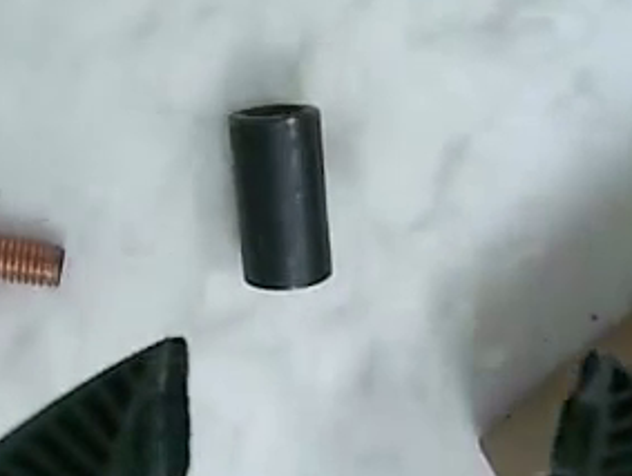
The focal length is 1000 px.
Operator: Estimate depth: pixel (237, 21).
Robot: About 193 millimeters
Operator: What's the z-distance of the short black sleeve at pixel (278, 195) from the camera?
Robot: About 189 millimeters
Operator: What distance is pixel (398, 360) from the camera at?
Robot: About 216 millimeters
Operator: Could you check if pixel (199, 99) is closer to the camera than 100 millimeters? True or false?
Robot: False
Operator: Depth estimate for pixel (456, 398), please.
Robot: About 219 millimeters
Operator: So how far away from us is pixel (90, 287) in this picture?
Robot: About 205 millimeters
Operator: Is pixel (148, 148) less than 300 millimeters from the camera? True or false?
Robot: True
